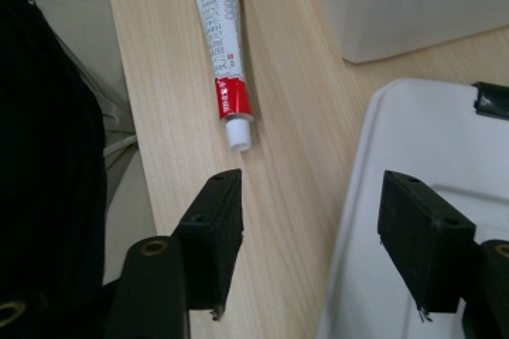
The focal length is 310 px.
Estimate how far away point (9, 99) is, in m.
0.248
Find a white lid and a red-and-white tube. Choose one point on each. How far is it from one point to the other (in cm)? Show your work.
White lid: at (238, 125), depth ~ 18.9 cm
Red-and-white tube: at (233, 102), depth ~ 18.9 cm
Gap across the image ~ 1.4 cm
Depth gap = 18.9 - 18.9 = 0.0 cm
Distance = sqrt(gap across the image**2 + depth gap**2) = sqrt(1.4**2 + 0.0**2) = 1.4 cm
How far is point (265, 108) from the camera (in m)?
0.209
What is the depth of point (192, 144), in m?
0.207
